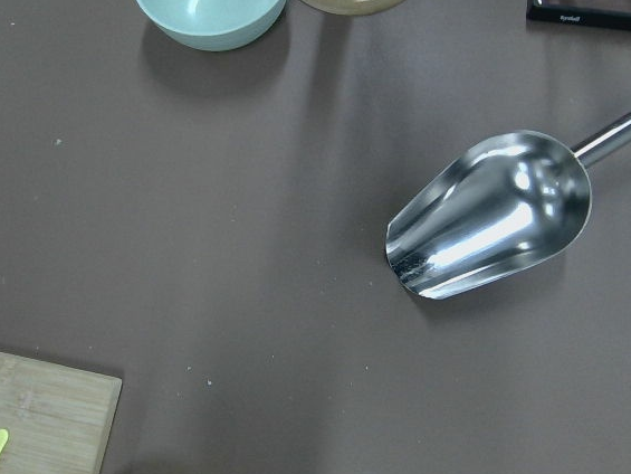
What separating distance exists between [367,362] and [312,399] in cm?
4.9

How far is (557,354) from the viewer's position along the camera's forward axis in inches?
14.98

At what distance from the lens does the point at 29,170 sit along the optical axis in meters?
0.44

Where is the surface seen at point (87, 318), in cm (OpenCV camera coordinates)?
(-18.1, 6.4, 40.7)

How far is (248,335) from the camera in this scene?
0.40 m

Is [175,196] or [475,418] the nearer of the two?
[475,418]

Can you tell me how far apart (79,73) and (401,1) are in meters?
0.30

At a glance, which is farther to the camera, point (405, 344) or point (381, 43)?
point (381, 43)

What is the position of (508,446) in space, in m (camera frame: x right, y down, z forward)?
(0.135, 0.147, 0.368)

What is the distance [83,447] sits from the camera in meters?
0.37

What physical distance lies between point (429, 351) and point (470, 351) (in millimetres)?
30

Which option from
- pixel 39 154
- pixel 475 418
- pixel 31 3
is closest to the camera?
pixel 475 418

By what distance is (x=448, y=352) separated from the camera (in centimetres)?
38.5

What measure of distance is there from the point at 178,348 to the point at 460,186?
24.8 centimetres

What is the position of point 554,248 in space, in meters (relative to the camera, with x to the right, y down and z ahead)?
(0.167, 0.008, 0.365)

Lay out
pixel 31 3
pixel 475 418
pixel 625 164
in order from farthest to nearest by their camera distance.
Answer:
pixel 31 3 > pixel 625 164 > pixel 475 418

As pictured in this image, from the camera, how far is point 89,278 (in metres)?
0.41

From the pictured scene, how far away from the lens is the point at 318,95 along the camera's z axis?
1.451 ft

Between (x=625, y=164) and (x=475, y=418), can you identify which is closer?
(x=475, y=418)

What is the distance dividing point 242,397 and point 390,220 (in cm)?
17.7

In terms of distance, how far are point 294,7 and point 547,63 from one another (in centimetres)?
22.5

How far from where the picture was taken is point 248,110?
44.3cm

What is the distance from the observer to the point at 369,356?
38.8 centimetres
